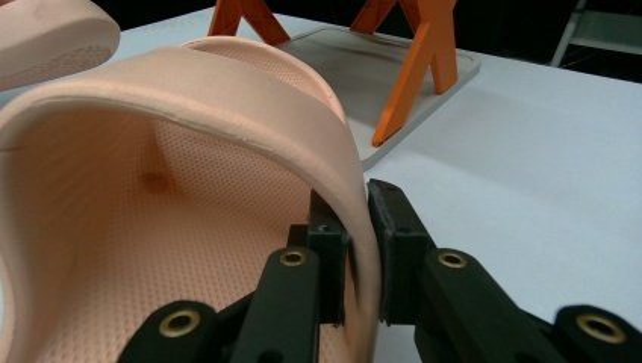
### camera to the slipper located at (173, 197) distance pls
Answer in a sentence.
Looking through the camera, the slipper located at (173, 197) is about 168 millimetres away.

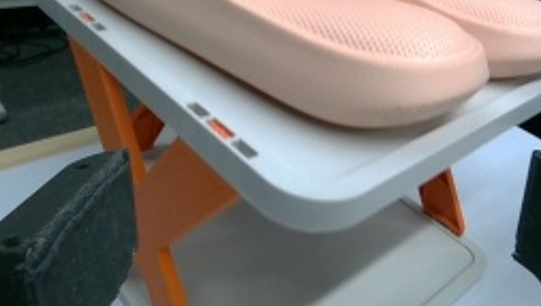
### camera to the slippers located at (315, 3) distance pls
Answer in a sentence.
Looking through the camera, the slippers located at (315, 3) is about 176 millimetres away.

